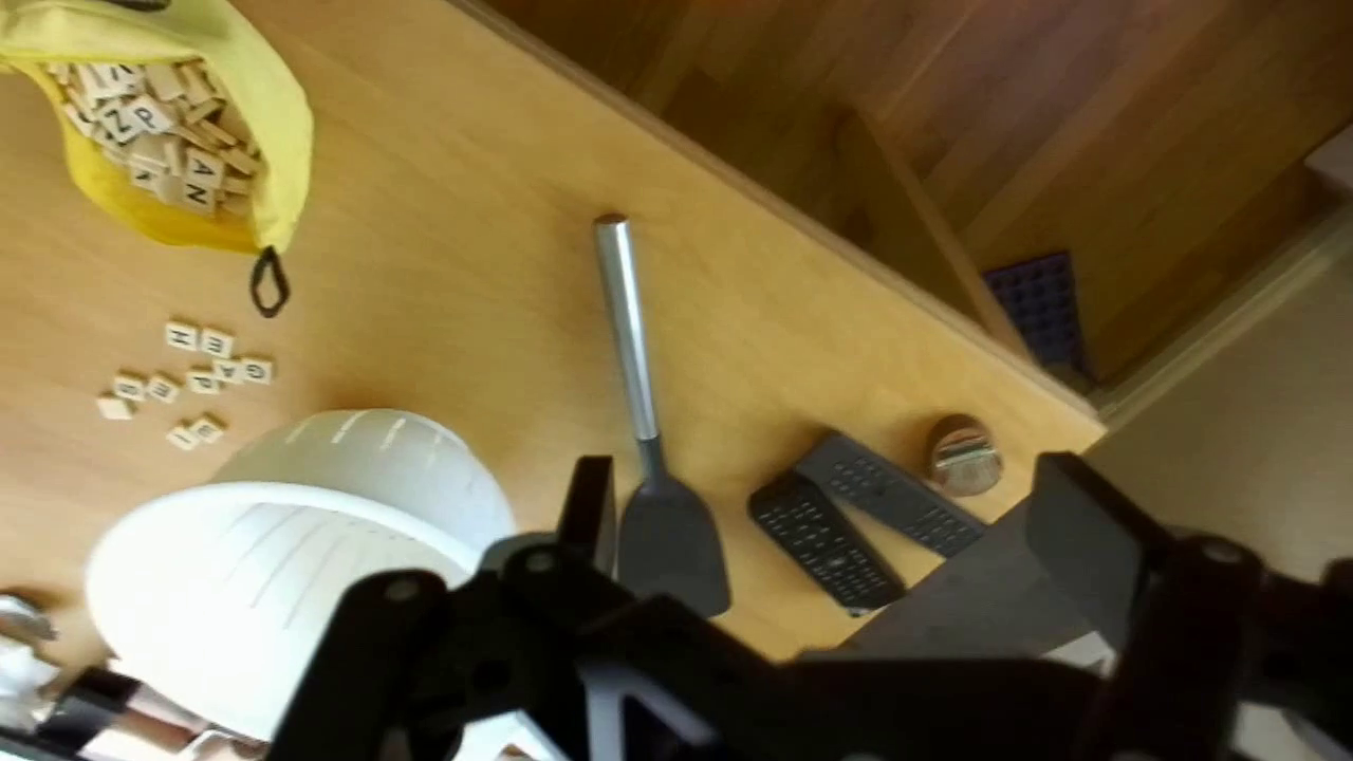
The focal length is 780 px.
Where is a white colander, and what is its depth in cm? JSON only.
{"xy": [285, 604], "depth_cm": 57.8}
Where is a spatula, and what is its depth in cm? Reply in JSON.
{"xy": [632, 328], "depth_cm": 50.6}
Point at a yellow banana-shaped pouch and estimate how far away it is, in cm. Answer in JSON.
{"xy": [291, 137], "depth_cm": 41.9}
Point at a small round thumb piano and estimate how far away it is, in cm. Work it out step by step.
Location: (964, 457)
Edges: (929, 458), (1001, 458)
Size in the image = 1001 - 929 = 72 px
Real size ~ 5.3 cm
Depth = focal length * real size / size in the image = 780 * 5.3 / 72 = 57.4 cm
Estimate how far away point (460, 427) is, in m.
0.584
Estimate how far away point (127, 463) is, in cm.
60.9
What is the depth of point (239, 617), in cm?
55.0
